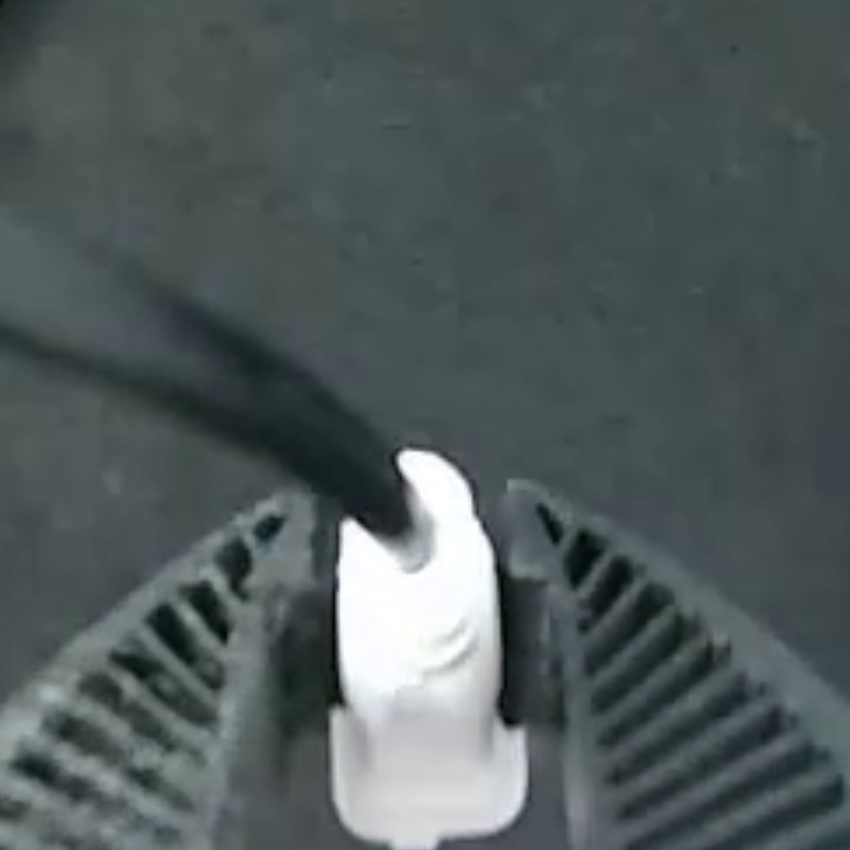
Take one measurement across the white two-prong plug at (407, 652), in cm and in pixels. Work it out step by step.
True size ≈ 1.2 cm
Edges: (337, 652), (501, 652)
Size in the image = 501 - 337 = 164 px
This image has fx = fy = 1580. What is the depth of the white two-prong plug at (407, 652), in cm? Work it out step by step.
Distance from the camera = focal length · true size / size in the image = 1580 · 1.2 / 164 = 11.6 cm
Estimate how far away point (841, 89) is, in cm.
27.6
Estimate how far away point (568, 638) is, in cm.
11.0
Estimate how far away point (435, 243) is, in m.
0.268
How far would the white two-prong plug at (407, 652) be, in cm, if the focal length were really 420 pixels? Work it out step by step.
Distance from the camera = focal length · true size / size in the image = 420 · 1.2 / 164 = 3.1 cm
